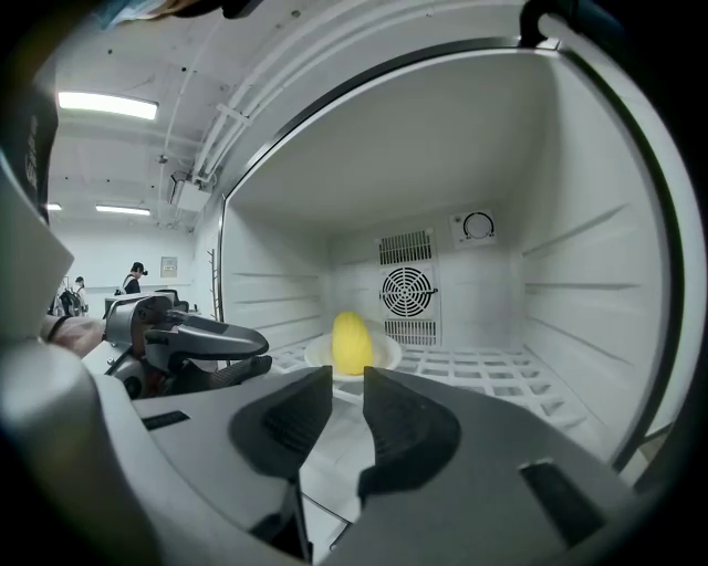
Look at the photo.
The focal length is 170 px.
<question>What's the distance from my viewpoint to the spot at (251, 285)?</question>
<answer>Looks like 0.225 m.</answer>
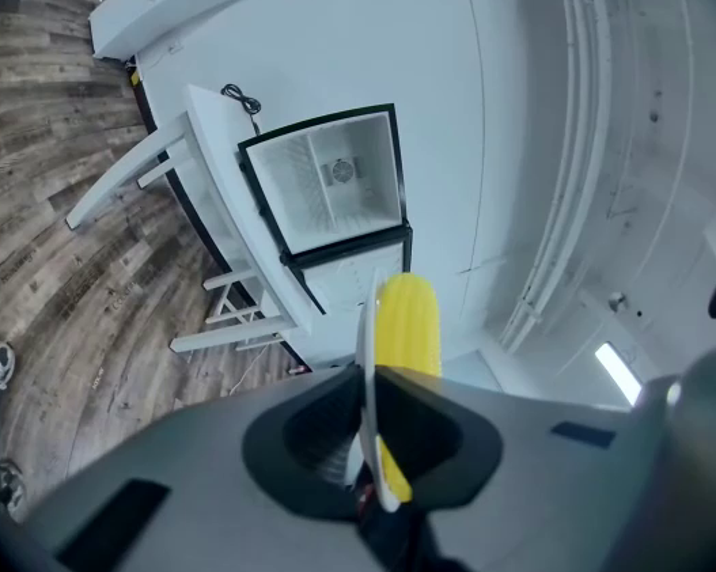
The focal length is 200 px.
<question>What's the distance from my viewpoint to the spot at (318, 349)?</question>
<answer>Looks like 2.185 m.</answer>
